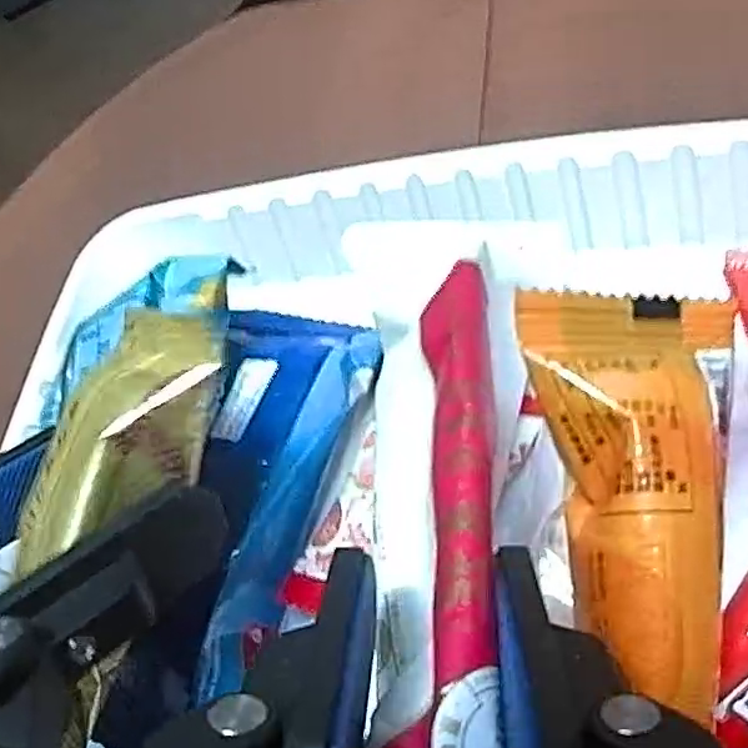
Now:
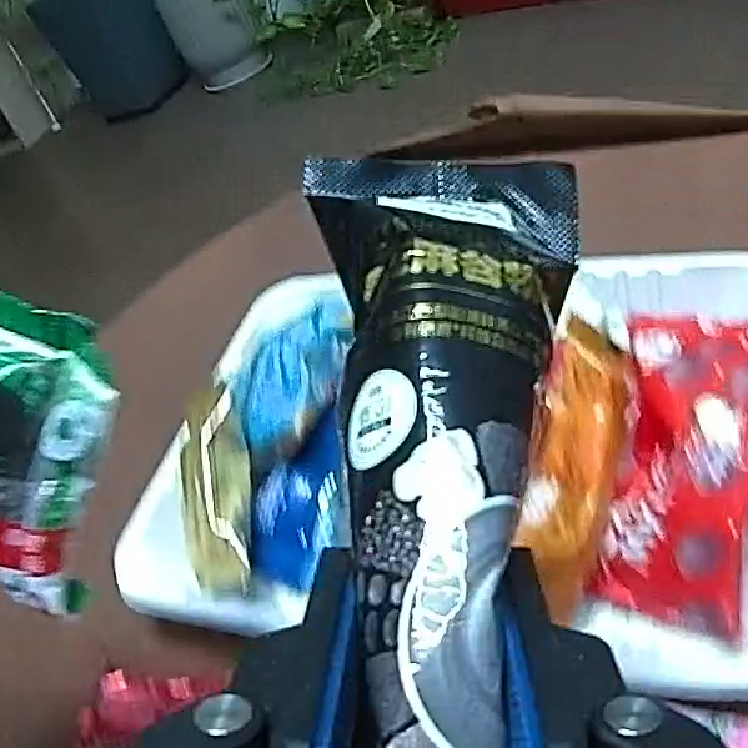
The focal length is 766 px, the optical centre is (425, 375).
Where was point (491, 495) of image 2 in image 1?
moved
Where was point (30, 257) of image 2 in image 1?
out of view
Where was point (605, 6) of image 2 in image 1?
out of view
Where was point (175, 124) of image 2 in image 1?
[75, 7]
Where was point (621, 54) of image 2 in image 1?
out of view
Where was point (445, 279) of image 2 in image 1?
moved
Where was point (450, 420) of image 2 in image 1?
moved
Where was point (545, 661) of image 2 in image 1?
on the gripper
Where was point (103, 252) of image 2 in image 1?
[11, 160]
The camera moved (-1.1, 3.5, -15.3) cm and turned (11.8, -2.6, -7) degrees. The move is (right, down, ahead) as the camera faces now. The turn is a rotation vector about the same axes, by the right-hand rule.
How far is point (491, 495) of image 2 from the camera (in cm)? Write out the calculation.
In image 1: it moved, so can't triangulate
Estimated depth ≈ 9.6 cm
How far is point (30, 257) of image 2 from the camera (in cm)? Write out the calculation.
In image 1: out of view, so can't triangulate
Estimated depth ≈ 184.7 cm
